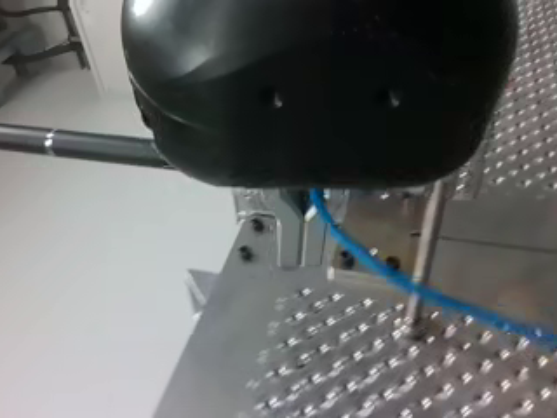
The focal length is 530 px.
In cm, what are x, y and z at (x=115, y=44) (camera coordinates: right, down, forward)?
(-54.7, -55.3, 177.8)

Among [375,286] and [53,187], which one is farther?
[53,187]

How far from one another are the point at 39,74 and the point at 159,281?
1.324 meters

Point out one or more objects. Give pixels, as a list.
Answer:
- blue cable [448,302]

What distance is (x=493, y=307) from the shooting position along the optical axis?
13.00 inches

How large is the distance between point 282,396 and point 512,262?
7.02 inches

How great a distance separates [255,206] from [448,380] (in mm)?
190

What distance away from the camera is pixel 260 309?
13.44 inches

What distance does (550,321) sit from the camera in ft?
1.051

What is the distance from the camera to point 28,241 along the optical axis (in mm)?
1430

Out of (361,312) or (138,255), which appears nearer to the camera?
(361,312)

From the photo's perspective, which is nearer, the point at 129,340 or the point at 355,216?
the point at 355,216

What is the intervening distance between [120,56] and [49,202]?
0.584 m

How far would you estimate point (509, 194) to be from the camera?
406mm

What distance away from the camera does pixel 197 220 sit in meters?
1.445

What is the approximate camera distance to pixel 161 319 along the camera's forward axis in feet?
3.997

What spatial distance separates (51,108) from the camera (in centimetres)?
194.7

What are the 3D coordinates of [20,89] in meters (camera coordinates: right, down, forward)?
(-1.022, -0.471, 2.075)
